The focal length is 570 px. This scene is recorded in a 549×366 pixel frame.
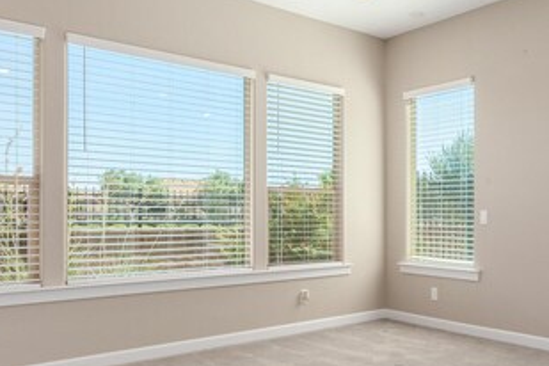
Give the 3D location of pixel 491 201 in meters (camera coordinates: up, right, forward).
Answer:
(-0.17, 1.95, 4.89)

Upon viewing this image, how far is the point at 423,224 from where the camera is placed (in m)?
5.66

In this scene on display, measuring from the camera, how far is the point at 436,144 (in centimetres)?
554

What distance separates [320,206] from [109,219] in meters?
1.97

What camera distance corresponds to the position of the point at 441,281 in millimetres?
5336

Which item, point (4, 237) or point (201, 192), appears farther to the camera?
point (201, 192)

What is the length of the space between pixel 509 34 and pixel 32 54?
3.71m

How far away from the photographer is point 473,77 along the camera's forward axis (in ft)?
16.8

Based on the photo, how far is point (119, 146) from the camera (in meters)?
4.64

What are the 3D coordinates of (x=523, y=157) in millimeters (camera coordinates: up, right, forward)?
(224, 2130, 4623)

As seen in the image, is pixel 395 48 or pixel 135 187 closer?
pixel 135 187

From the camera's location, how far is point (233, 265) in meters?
5.13

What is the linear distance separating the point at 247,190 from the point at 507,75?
8.24ft

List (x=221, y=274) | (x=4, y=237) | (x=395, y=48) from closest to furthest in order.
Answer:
(x=4, y=237)
(x=221, y=274)
(x=395, y=48)

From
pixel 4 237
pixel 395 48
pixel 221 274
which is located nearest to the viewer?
pixel 4 237

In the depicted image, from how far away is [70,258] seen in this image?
173 inches

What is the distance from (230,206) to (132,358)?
4.68 feet

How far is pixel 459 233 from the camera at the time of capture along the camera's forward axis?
524 centimetres

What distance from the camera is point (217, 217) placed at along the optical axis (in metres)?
5.05

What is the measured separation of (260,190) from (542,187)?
246 cm

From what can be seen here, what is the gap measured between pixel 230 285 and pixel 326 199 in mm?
1301

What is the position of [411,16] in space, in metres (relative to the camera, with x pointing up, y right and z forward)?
(1.58, 1.32, 5.37)

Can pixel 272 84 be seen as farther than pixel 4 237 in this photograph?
Yes
